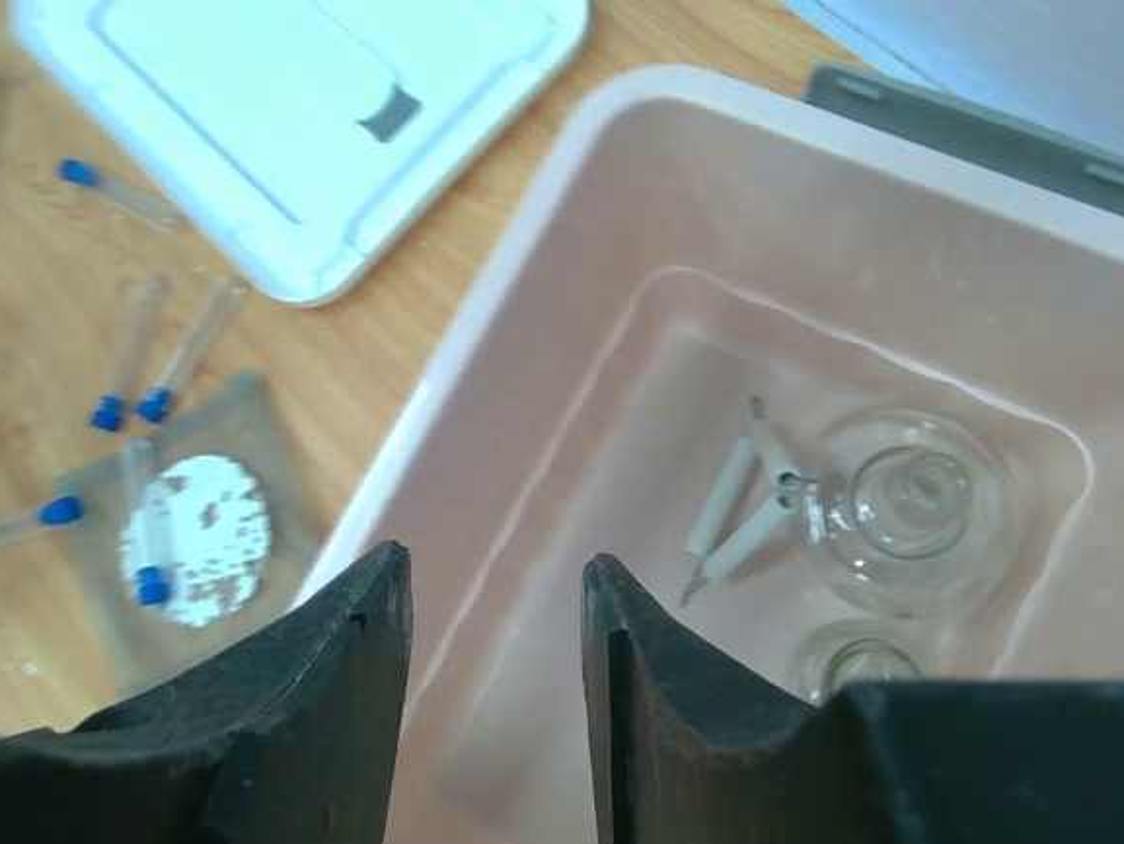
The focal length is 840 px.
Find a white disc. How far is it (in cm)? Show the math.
Location: (205, 498)
Opposite edges: (193, 456), (225, 613)
Apparent size = √((225 − 193)² + (613 − 456)²) = 160 px
Actual size ≈ 7.9 cm
Distance from the camera = focal length × actual size ÷ apparent size = 840 × 7.9 ÷ 160 = 41.5 cm
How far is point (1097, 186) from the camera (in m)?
0.23
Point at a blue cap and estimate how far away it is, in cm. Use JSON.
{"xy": [108, 410], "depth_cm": 42.3}
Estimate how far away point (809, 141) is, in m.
0.23
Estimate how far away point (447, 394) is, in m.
0.24
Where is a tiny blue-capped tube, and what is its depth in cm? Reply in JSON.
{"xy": [78, 174], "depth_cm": 45.6}
